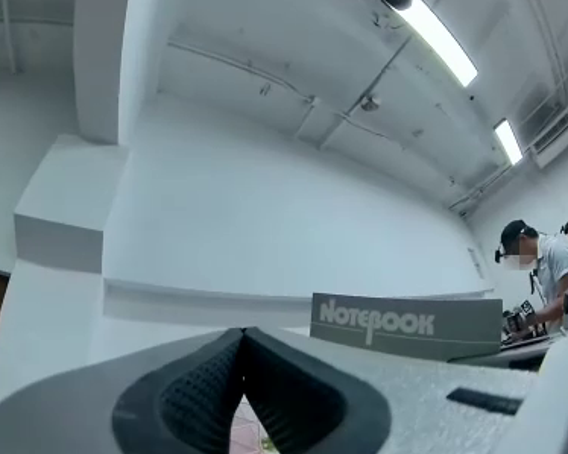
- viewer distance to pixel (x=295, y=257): 1.5 metres.
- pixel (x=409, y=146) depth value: 3.0 metres.
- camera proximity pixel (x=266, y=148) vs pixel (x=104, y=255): Pixel (x=104, y=255).
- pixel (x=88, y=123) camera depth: 0.8 metres.
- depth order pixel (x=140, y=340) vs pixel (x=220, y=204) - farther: Pixel (x=220, y=204).
